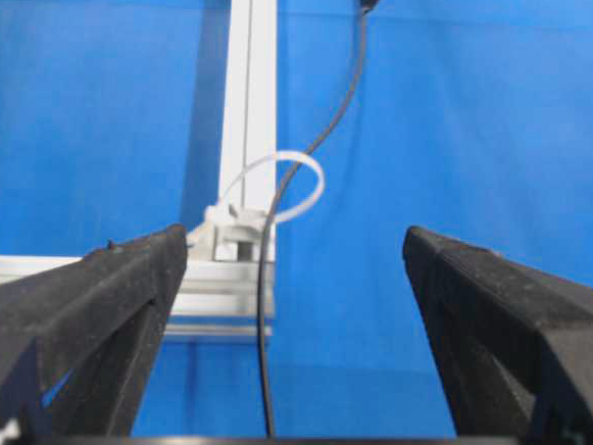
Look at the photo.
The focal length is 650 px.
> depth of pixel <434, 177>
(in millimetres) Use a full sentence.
The camera sees pixel <434, 177> at a depth of 397 mm.
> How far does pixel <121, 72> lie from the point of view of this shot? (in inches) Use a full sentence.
The z-distance from the camera to pixel <121, 72> is 16.8 in.
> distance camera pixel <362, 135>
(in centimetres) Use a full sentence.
The depth of pixel <362, 135> is 41.3 cm.
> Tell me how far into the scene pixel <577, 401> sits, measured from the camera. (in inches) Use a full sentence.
Pixel <577, 401> appears at a camera distance of 2.9 in.
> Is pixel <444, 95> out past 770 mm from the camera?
No.
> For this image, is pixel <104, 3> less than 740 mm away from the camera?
Yes.
